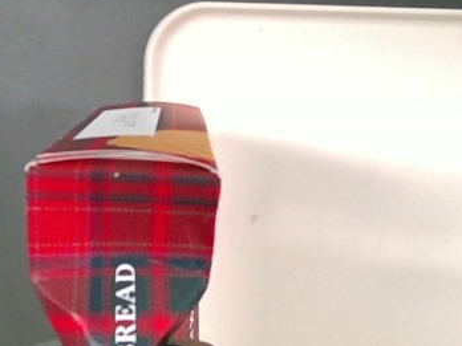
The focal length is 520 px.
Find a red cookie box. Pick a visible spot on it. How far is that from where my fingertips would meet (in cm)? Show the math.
Where the fingertips would meet: at (123, 312), depth ≈ 16.3 cm
Red cookie box: at (121, 235), depth ≈ 10.6 cm
Ahead = object depth − fingertip depth = 10.6 − 16.3 = -5.7 cm
Right of the fingertips ≈ 0.4 cm
Down from the fingertips ≈ -3.4 cm
Total distance = √(ahead² + right² + down²) = √((-5.7)² + 0.4² + (-3.4)²) = 6.6 cm
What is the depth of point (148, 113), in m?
0.15
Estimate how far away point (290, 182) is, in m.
0.31
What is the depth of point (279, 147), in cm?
31.1
